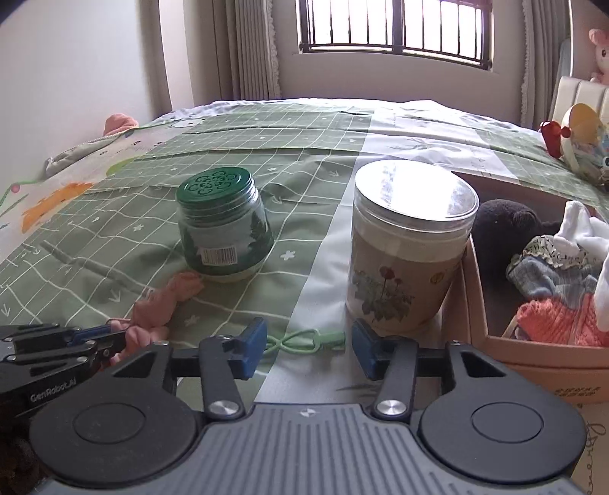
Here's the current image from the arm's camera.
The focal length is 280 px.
In a mirror-image copy of this picture, where would the green-lidded jar be relative to the black plush: left or right?

right

After turning the printed photo 180 degrees, which side of the green-lidded jar is the black plush on, left or right?

left

If I pad the canvas so the cardboard box at (476, 289) ends up centred, which side needs no padding, left or right?

left

